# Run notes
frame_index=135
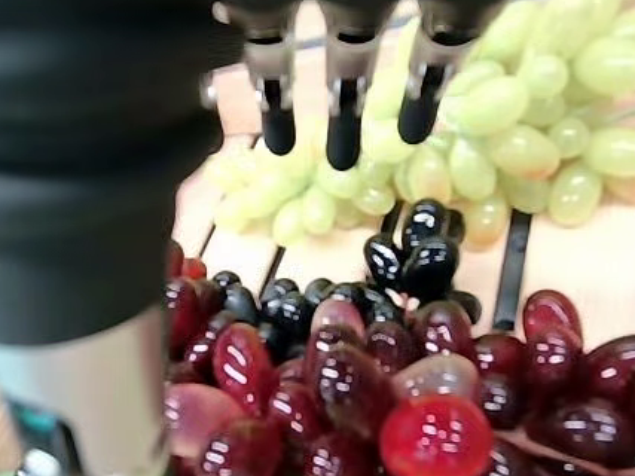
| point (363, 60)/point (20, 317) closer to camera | point (20, 317) |
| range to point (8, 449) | 30.1 centimetres |
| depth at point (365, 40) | 13.8 centimetres |
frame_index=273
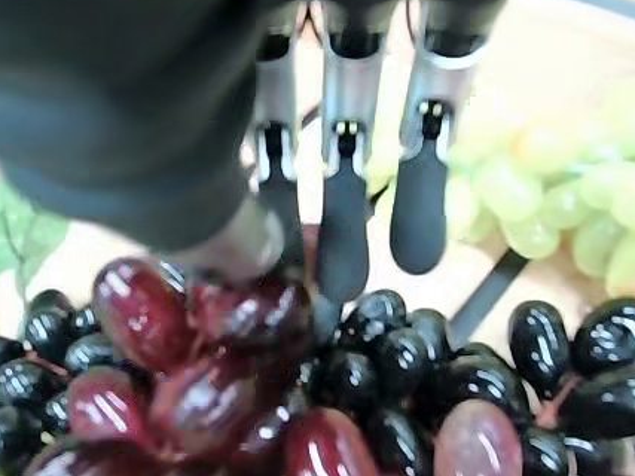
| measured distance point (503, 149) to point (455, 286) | 6.9 centimetres |
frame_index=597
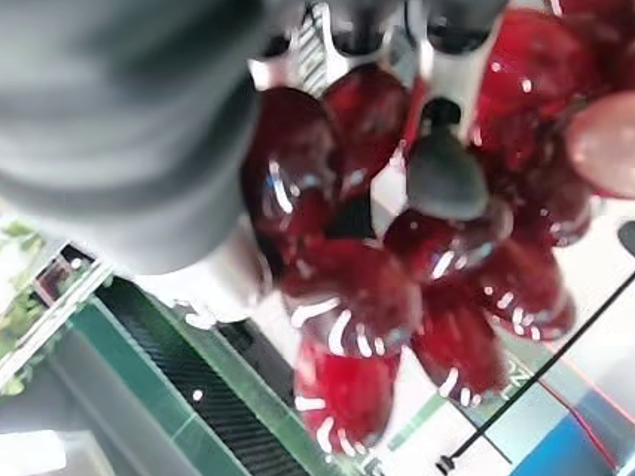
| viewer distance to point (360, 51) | 12.3 centimetres |
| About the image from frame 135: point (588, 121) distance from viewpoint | 23.4 centimetres |
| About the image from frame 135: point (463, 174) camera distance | 22.9 centimetres |
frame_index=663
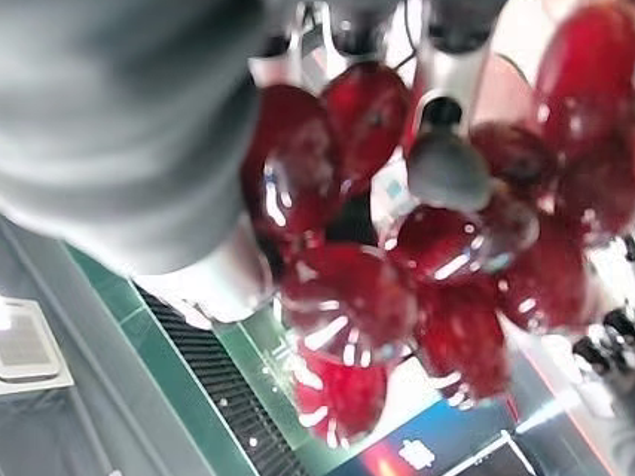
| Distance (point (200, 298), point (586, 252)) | 11.7 centimetres |
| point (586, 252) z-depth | 14.7 centimetres |
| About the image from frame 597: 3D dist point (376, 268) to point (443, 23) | 5.2 centimetres |
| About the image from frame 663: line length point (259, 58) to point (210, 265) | 6.3 centimetres |
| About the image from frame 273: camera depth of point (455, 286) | 23.6 centimetres |
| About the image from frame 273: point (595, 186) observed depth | 18.4 centimetres |
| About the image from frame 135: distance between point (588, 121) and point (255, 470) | 21.5 centimetres |
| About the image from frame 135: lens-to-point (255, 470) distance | 12.5 centimetres |
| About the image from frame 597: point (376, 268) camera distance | 10.3 centimetres |
